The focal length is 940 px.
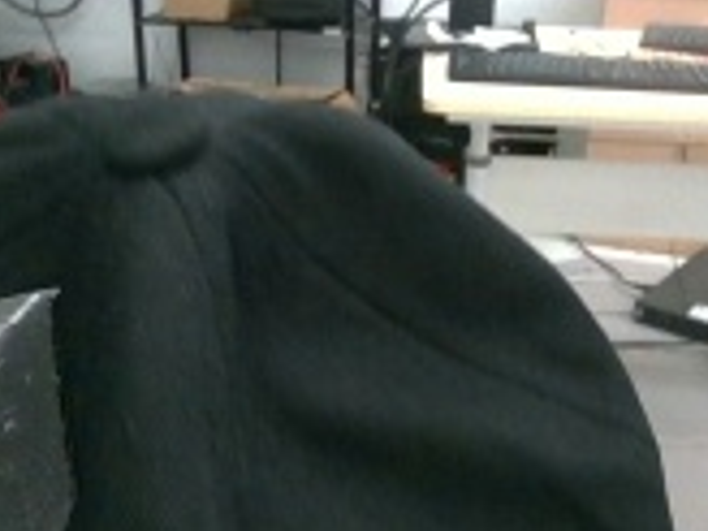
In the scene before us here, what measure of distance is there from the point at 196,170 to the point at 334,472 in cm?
4.9

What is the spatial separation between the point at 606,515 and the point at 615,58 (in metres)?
1.381

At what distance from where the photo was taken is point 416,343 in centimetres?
15.4

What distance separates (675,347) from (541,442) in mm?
1987

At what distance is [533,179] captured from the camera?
1.766 m

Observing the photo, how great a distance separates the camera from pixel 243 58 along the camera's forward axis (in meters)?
3.202

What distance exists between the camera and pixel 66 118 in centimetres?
14.2

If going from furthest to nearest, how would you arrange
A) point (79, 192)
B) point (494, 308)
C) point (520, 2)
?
point (520, 2), point (494, 308), point (79, 192)

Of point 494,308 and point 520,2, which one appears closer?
point 494,308

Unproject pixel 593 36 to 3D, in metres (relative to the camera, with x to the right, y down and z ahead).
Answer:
(0.426, -0.406, 1.695)

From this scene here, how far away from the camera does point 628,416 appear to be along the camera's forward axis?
6.67 inches

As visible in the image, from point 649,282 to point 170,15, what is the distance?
1.722m

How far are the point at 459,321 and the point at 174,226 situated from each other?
5.3 centimetres

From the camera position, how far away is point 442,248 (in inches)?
6.24

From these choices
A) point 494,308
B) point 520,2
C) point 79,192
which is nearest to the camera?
point 79,192

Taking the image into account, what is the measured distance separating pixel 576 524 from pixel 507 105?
46.36 inches

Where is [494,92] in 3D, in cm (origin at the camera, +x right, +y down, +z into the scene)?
(19.6, -24.1, 133.2)

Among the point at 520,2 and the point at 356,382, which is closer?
the point at 356,382

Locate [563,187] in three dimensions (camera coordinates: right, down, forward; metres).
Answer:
(0.394, -0.145, 1.784)

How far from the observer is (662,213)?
5.971 ft

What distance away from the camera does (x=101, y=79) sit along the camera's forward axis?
331.7 centimetres

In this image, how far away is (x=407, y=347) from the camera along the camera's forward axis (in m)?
0.153
